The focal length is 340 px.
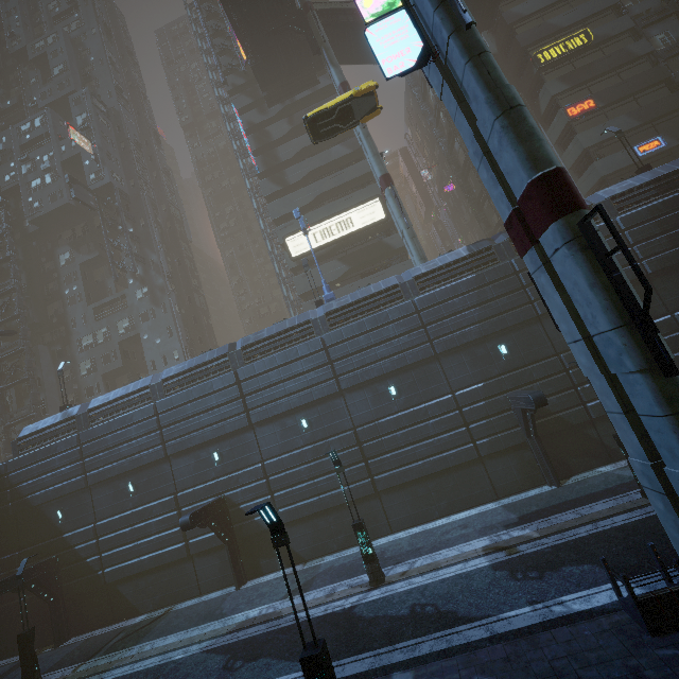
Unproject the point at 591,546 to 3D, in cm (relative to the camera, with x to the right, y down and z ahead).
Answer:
(847, 697, 1141)

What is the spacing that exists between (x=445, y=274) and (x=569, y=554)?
1482 cm

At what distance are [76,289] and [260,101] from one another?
32115mm

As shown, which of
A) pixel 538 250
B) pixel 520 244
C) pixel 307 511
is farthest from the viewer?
pixel 307 511

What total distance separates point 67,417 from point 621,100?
51.8 m

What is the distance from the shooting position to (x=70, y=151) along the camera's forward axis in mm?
42500

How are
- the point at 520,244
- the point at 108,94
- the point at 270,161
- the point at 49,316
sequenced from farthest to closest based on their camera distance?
the point at 108,94 > the point at 49,316 > the point at 270,161 > the point at 520,244

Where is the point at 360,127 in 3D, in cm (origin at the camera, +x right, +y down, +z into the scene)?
(159, -1624, 2605)

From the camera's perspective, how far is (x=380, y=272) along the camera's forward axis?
1304 inches

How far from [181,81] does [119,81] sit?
34.5 metres

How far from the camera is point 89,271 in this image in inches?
1752

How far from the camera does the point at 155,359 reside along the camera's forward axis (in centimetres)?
3903

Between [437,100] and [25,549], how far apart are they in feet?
171

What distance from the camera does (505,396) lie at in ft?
61.1

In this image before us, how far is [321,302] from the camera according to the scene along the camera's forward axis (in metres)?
24.3

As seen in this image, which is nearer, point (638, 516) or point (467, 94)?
point (467, 94)

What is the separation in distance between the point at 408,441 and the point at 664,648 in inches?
485

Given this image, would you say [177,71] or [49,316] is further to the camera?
[177,71]

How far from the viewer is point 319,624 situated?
12719 mm

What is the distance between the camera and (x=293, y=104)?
38.4m

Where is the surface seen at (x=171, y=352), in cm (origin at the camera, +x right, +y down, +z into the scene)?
(-1921, 151, 3878)

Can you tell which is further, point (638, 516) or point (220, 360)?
point (220, 360)

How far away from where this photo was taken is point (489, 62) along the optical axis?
321 inches
